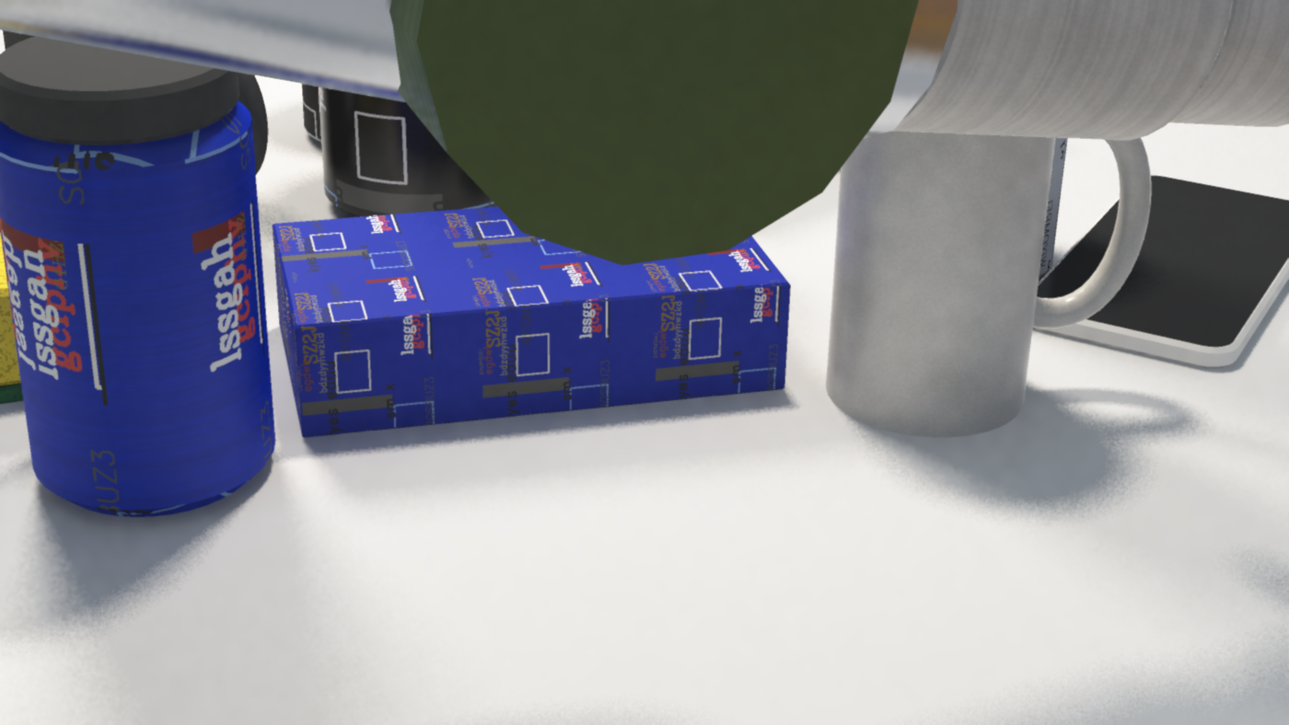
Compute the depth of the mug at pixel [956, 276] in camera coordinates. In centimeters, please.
59.3

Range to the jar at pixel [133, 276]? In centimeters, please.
52.5

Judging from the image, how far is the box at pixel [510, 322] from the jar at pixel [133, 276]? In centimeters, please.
12.8

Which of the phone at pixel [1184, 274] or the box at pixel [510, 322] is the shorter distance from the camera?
box

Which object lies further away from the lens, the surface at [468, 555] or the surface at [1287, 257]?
surface at [1287, 257]

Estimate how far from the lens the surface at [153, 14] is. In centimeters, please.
36.1

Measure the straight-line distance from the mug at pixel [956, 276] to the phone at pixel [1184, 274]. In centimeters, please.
16.4

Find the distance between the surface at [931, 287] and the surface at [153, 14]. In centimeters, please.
29.8

